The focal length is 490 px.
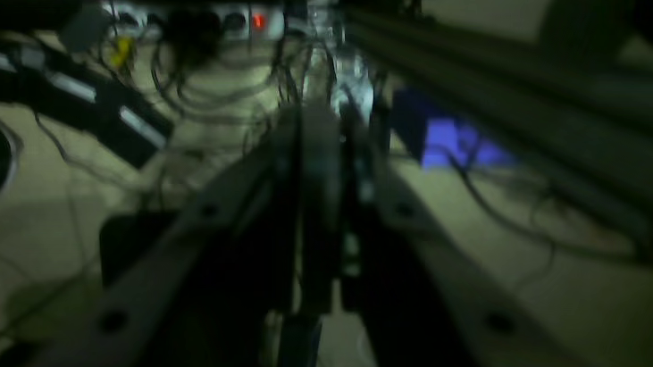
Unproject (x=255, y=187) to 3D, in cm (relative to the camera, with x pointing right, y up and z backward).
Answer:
(-1.4, -0.1, -9.5)

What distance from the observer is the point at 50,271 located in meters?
1.038

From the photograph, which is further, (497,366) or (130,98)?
(130,98)

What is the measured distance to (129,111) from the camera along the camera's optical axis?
911mm

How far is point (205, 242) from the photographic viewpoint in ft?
0.263

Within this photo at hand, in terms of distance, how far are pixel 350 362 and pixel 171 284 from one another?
4.264 feet

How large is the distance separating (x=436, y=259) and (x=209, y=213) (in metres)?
0.041

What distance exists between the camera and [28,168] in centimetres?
94.5

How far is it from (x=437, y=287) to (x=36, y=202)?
1087 mm

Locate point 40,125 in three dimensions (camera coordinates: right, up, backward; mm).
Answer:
(-544, 111, -912)

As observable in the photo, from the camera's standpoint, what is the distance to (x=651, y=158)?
18.3 cm

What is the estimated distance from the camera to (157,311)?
0.218 feet

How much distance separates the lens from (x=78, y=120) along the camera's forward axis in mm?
910

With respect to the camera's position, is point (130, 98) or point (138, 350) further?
point (130, 98)

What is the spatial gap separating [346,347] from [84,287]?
647 millimetres

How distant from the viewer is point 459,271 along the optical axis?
0.241 feet

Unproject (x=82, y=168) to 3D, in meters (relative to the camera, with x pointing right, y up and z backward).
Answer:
(-0.484, 0.031, -0.955)

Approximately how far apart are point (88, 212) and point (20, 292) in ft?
0.845

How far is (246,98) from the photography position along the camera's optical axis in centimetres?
92.3

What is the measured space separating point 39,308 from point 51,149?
1.256 feet
